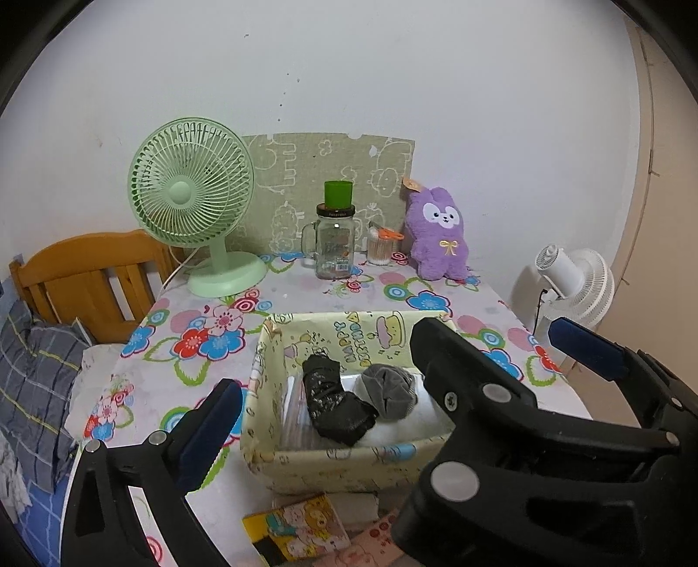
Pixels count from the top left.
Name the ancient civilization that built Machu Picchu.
Machu Picchu was built by the Inca civilization.
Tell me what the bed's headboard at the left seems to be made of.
It seems to be made of wood.
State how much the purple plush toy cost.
The photo can't tell me its price.
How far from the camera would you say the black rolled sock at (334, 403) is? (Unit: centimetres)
23.0 cm
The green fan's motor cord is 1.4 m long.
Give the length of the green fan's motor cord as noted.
The green fan's motor cord is noted as 1.4 m long.
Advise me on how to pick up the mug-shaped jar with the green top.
Grip it firmly around the body or by its handle and keep it upright, since it may be glass and could break if dropped.
